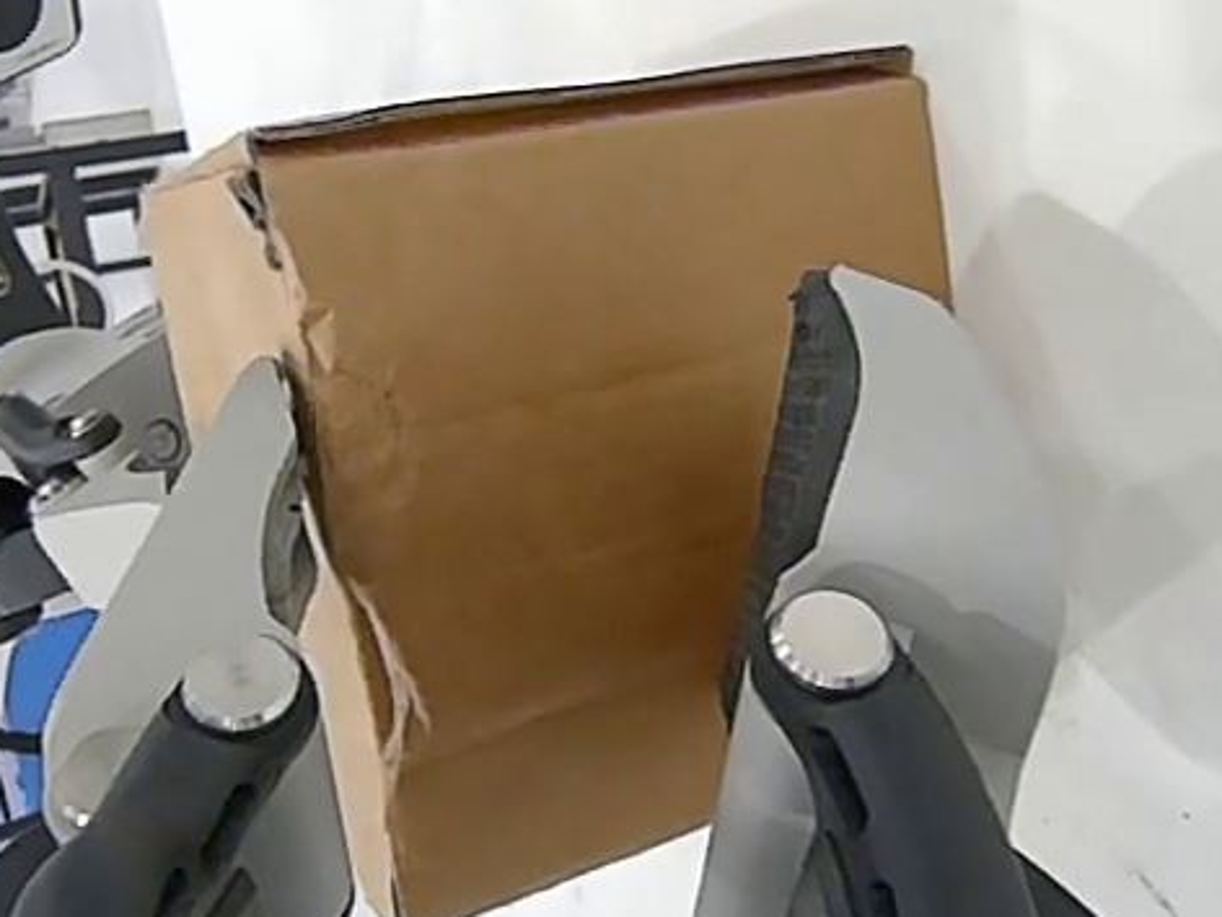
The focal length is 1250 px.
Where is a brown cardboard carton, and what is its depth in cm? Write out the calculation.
Pixel: (526, 309)
Endpoints: (520, 93), (679, 832)
Size in the image = sqrt((679 - 520)**2 + (832 - 93)**2) = 756 px
Actual size ~ 8.2 cm
Depth = focal length * actual size / size in the image = 1250 * 8.2 / 756 = 13.6 cm
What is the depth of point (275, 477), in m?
0.113
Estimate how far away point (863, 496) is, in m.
0.099
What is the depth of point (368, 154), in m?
0.117
